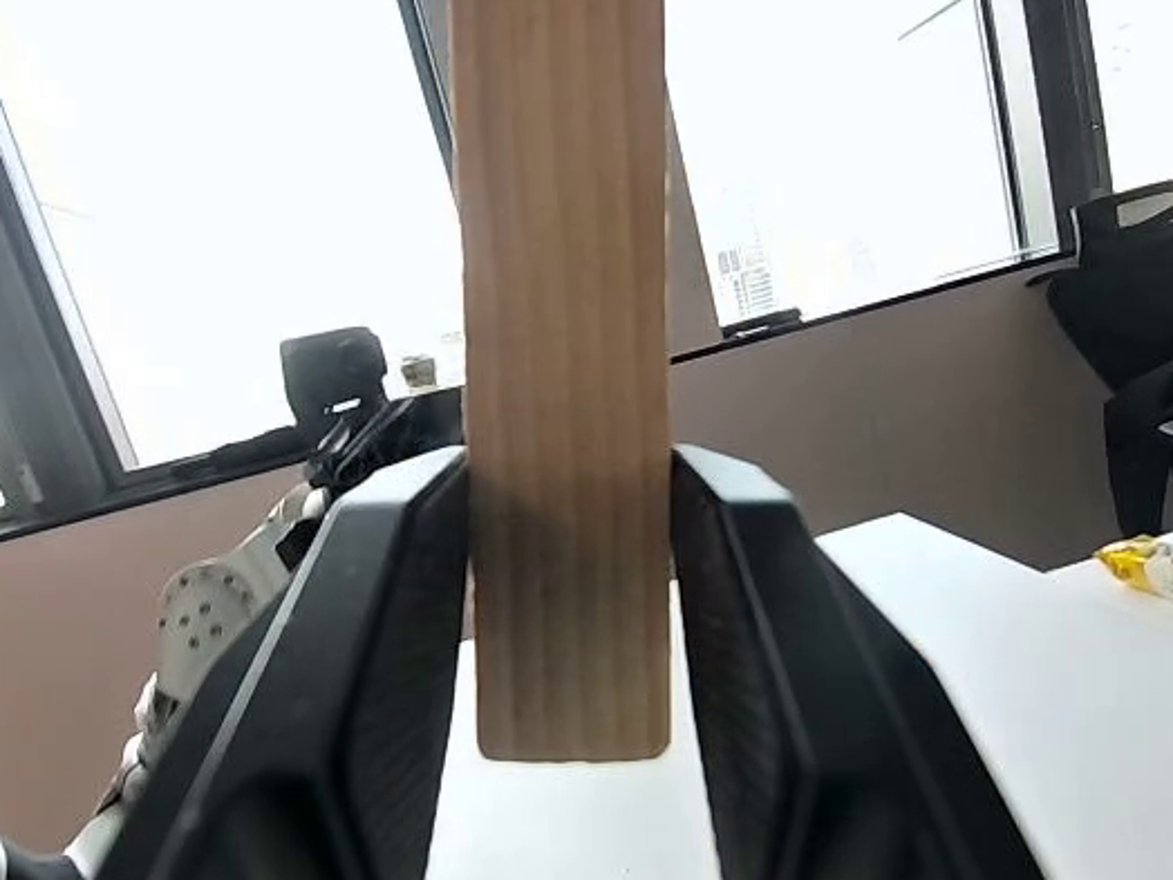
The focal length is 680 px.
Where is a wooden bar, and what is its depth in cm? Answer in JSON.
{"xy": [558, 184], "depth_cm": 9.4}
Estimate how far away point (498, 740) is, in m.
0.103
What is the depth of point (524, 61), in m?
0.092
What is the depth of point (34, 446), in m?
1.400
